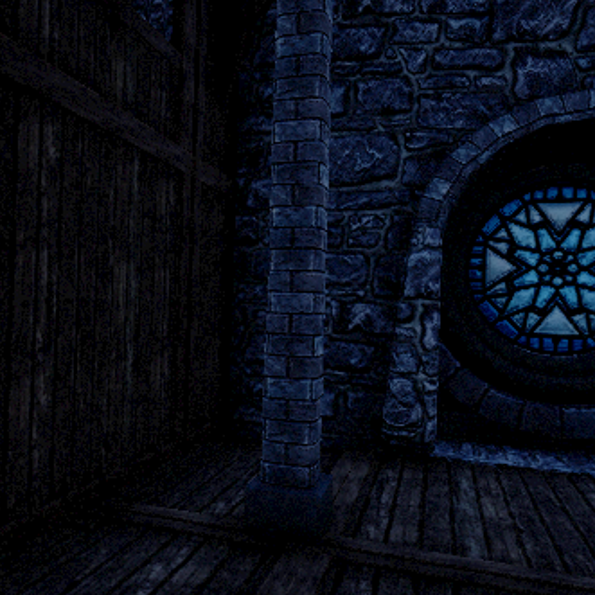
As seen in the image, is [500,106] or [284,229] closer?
[284,229]

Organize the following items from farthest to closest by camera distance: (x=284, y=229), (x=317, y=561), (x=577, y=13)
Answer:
1. (x=577, y=13)
2. (x=284, y=229)
3. (x=317, y=561)

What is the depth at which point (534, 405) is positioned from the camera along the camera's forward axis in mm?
7179

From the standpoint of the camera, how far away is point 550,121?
6.29 m

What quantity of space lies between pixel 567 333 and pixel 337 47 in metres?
4.40

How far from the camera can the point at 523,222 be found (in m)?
7.50

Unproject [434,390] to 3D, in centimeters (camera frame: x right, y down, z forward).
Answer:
(142, 100, 640)

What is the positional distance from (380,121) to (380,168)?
1.77ft

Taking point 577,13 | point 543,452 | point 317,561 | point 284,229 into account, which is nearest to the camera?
point 317,561

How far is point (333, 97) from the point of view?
22.6ft

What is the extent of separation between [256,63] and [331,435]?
4623 millimetres

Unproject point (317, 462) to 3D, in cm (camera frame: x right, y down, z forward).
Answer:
(12, 120, 422)

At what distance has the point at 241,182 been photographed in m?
7.14

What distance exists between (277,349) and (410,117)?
3794 mm

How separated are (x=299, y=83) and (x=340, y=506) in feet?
10.8

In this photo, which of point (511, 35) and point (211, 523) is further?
point (511, 35)

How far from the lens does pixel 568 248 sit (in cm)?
738

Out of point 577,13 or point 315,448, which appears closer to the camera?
point 315,448

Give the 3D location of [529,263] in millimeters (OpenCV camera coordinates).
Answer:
(2799, -423, 7474)

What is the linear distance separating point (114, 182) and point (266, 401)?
2.07 metres

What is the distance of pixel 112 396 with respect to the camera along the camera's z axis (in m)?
4.44

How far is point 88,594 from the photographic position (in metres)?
3.14

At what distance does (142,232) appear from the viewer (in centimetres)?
487
